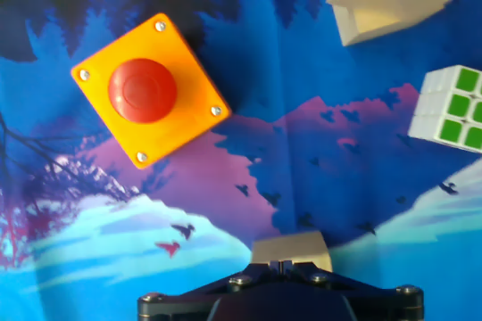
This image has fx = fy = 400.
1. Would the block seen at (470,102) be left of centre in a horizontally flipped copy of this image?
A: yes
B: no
A
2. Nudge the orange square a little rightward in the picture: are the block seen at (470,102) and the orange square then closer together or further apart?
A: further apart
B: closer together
B
